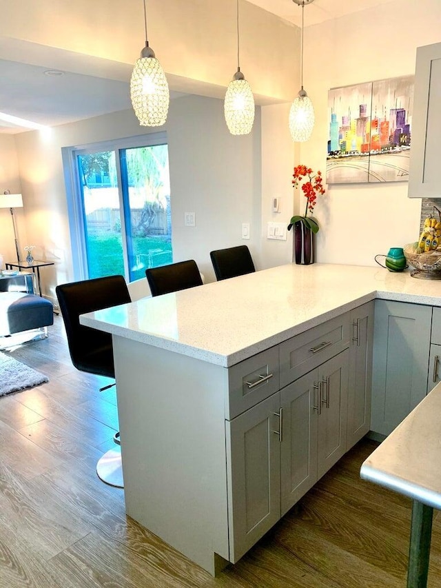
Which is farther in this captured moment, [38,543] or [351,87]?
[351,87]

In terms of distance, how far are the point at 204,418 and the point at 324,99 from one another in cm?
231

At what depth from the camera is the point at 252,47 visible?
2.64 m

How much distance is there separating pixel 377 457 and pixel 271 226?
8.06 ft

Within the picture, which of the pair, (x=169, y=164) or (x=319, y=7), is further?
(x=169, y=164)

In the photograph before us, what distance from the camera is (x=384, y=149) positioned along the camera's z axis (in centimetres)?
272

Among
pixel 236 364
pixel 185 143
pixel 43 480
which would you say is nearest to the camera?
pixel 236 364

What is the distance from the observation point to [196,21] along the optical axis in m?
2.30

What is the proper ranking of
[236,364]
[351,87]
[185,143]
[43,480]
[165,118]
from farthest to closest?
[185,143] > [351,87] > [43,480] > [165,118] > [236,364]

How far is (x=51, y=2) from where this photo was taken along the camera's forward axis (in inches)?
69.2

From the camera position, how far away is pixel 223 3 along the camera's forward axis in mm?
2430

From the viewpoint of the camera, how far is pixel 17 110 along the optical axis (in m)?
4.59

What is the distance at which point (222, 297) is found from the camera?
89.4 inches

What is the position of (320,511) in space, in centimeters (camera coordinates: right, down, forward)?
(45, 98, 204)

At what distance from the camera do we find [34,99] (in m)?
4.09

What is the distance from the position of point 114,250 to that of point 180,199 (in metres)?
1.52

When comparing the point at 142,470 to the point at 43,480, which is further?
the point at 43,480

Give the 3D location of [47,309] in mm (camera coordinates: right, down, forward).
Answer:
(-1770, 162, 4645)

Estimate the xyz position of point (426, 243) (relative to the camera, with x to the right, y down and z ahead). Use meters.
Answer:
(1.15, -0.28, 2.54)

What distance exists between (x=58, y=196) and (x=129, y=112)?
1732 mm

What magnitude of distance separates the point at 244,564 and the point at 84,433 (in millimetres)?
1388

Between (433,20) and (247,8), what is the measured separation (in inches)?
40.3

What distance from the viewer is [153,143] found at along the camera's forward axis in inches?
173
